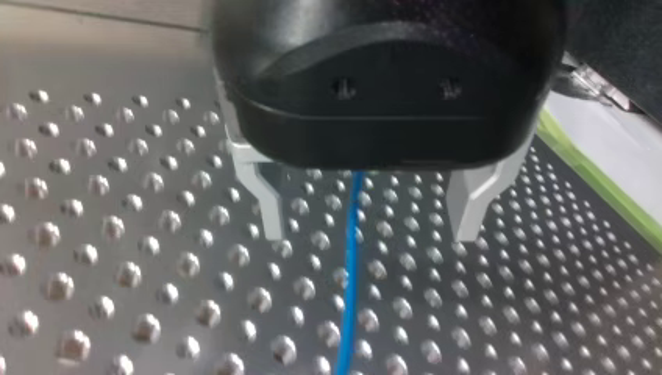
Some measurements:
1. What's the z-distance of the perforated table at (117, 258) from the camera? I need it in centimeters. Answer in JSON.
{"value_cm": 15.9}
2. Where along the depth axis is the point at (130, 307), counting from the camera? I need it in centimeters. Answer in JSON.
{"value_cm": 14.9}
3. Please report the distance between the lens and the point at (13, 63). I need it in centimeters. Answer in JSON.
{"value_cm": 19.9}
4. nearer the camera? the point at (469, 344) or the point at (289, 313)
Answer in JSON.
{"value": "point at (289, 313)"}
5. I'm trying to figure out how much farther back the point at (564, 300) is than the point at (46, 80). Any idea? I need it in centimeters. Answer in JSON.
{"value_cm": 5.9}
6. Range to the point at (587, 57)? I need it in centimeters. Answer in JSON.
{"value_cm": 70.1}
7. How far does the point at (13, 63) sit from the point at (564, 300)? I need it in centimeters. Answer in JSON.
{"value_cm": 28.9}
